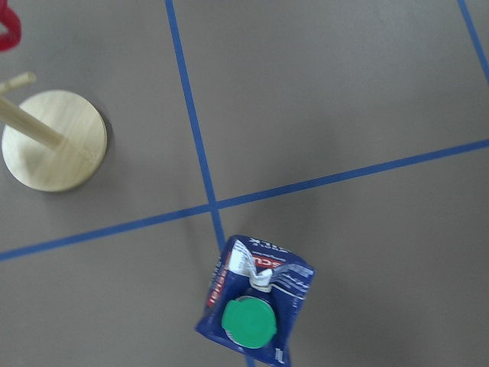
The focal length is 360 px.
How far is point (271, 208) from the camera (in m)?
0.436
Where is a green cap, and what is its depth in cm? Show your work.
Location: (248, 317)
Edges: (221, 323), (275, 323)
Size in pixels = 275 − 221 = 54 px
Physical size ≈ 3.4 cm
Depth = focal length × physical size / size in pixels = 360 × 3.4 / 54 = 22.7 cm
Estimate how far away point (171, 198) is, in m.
0.436
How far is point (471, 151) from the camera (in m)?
0.450
